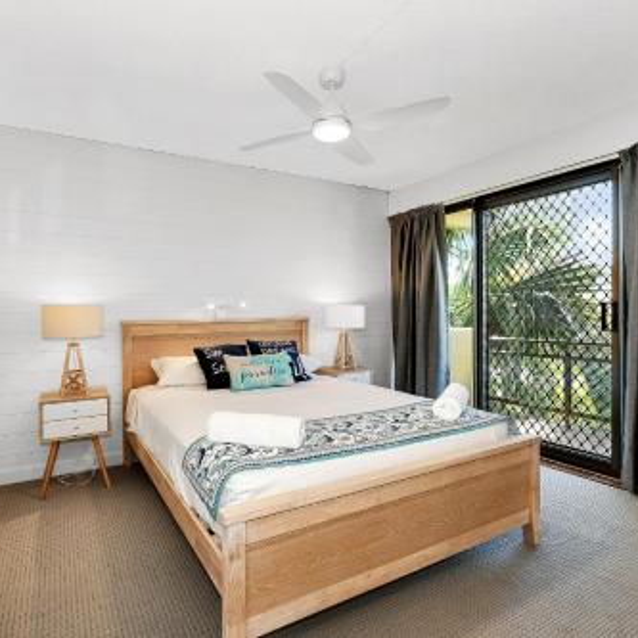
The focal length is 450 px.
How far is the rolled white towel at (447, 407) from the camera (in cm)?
242.0
